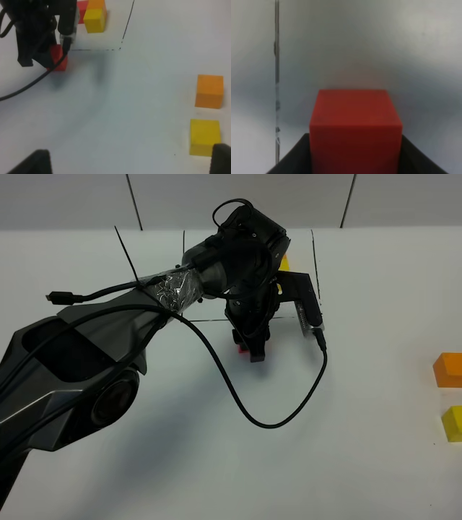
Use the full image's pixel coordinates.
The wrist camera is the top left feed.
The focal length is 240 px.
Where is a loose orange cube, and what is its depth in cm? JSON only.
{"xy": [209, 91], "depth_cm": 39.0}
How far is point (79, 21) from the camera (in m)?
0.623
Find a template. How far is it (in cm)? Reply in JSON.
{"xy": [113, 30], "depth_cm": 59.4}
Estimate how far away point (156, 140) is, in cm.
39.2
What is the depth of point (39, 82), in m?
0.523
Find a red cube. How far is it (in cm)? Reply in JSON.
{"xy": [57, 58], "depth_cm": 46.0}
